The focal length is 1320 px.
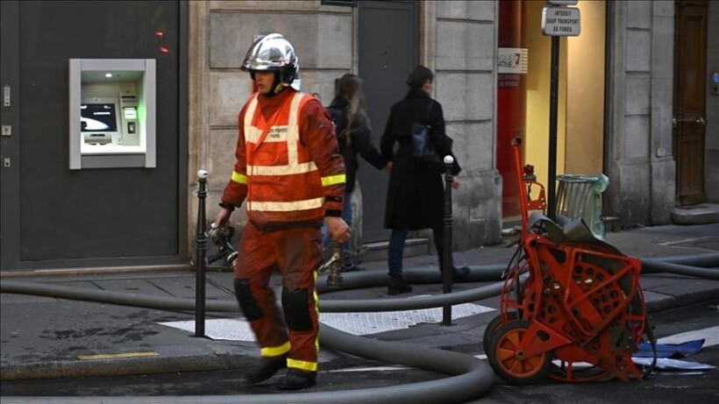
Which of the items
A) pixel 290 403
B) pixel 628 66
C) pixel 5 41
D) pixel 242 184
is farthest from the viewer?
pixel 628 66

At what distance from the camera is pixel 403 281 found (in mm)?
10922

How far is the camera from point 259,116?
732 cm

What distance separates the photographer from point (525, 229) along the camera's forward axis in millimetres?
7715

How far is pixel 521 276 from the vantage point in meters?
7.95

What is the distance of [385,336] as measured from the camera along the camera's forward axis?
30.7 ft

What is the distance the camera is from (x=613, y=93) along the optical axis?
51.1 feet

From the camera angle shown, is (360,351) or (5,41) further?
(5,41)

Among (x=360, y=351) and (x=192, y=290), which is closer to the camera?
(x=360, y=351)

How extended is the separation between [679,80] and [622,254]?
27.6 ft

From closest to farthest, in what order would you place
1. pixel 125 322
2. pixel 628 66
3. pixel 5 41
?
1. pixel 125 322
2. pixel 5 41
3. pixel 628 66

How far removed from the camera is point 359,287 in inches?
432

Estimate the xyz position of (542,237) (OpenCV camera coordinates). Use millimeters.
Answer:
(1047, 201, 7559)

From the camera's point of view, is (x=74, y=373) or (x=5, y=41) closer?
(x=74, y=373)

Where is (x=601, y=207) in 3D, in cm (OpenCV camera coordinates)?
(241, 5, 1316)

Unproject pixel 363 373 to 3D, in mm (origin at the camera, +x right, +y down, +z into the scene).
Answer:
(24, 1026, 7883)

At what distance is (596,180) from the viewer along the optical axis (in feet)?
41.8

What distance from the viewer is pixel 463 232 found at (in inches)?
535

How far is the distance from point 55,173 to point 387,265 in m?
3.24

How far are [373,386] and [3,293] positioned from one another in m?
4.02

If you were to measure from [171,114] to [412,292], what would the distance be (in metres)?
2.82

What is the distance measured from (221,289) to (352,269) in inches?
53.4

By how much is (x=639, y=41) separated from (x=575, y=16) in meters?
4.17
